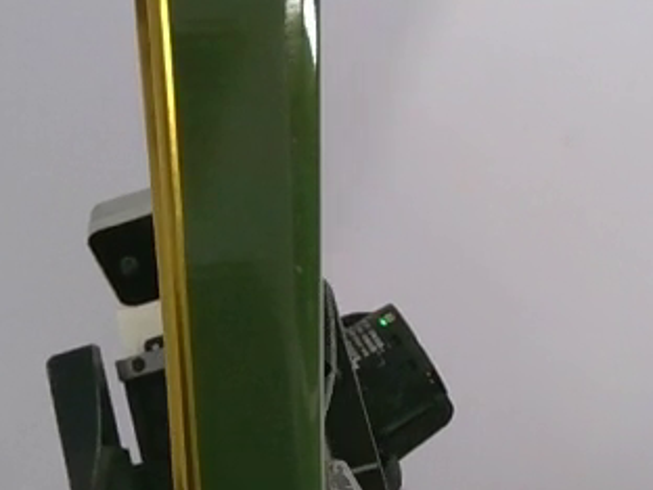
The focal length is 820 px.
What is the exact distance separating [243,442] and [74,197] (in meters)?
0.780

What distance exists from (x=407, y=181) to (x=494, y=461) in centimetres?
30.9

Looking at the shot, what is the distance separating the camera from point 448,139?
81.8 cm

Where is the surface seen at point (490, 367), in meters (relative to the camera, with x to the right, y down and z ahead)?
(0.171, 0.128, 0.839)

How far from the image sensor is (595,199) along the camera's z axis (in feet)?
2.724

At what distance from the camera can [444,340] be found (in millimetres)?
830

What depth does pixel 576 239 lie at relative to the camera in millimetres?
833

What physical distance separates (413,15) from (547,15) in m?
0.131

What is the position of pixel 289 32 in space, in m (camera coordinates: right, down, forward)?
(-0.003, -0.018, 0.071)

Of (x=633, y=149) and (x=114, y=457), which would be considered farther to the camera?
(x=633, y=149)

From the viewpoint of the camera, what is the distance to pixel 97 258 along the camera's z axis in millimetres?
336

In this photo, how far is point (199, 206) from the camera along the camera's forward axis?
7.2 centimetres

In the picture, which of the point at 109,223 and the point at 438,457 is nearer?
the point at 109,223

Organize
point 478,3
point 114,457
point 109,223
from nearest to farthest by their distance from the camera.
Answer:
point 114,457, point 109,223, point 478,3

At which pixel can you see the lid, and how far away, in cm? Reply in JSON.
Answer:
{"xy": [245, 243], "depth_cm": 7.2}

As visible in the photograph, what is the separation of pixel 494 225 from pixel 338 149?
6.88 inches

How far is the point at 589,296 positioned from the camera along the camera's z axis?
83.8 centimetres

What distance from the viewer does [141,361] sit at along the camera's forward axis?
0.339 m
